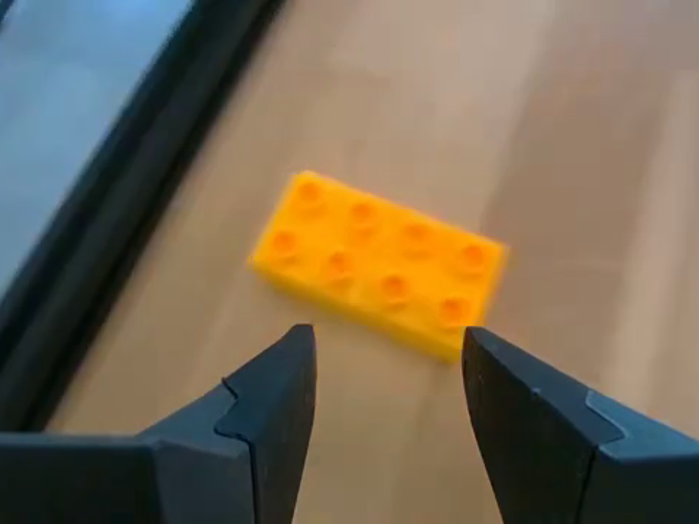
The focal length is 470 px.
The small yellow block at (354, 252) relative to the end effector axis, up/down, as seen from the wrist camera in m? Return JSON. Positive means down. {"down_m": -0.013}
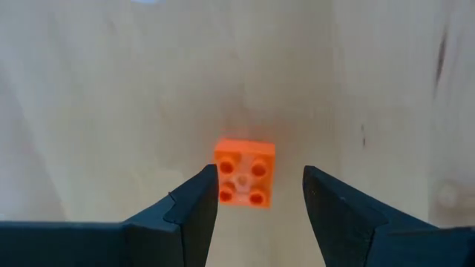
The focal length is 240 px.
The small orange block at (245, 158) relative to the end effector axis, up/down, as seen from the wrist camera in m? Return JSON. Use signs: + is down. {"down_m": -0.006}
